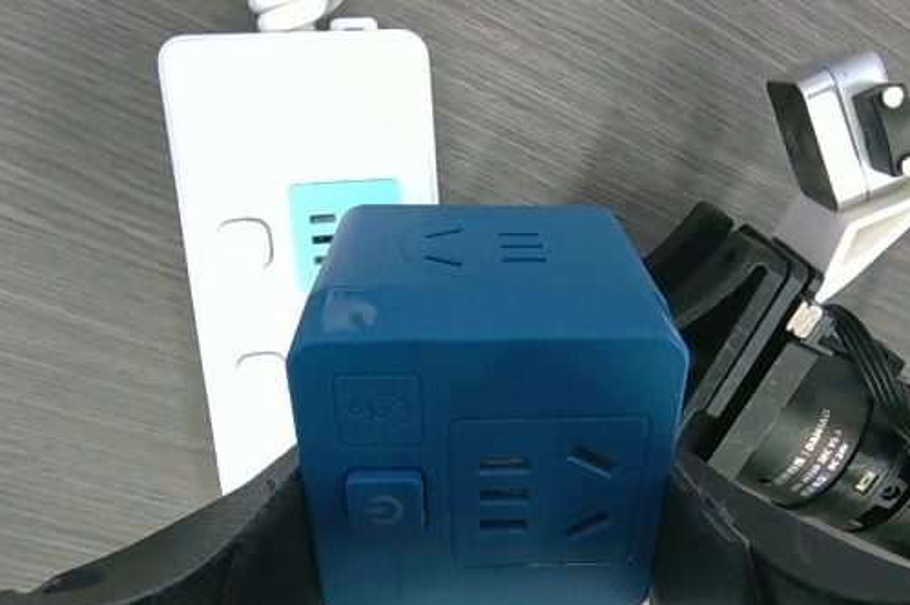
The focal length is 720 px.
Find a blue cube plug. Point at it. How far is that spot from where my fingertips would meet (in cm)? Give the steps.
Where the fingertips would meet: pixel (494, 441), depth ≈ 14.9 cm
Blue cube plug: pixel (486, 367), depth ≈ 10.1 cm
Ahead = object depth - fingertip depth = 10.1 - 14.9 = -4.8 cm
Right of the fingertips ≈ 0.0 cm
Down from the fingertips ≈ -1.6 cm
Straight-line distance = √(ahead² + right² + down²) = √((-4.8)² + 0.0² + (-1.6)²) = 5.1 cm
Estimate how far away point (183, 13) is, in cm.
22.8
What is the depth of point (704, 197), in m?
0.294
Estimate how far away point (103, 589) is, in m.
0.068
